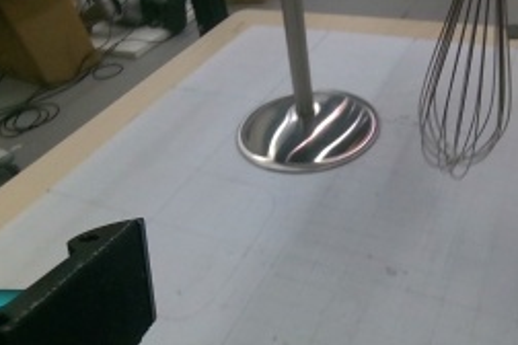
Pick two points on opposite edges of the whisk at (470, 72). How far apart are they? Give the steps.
True span: about 9.5 cm
Edges: (428, 72), (510, 72)
Span in pixels = 510 - 428 = 82 px
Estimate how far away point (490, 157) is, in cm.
40.6
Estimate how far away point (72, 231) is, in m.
0.387
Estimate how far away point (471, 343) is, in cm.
27.9
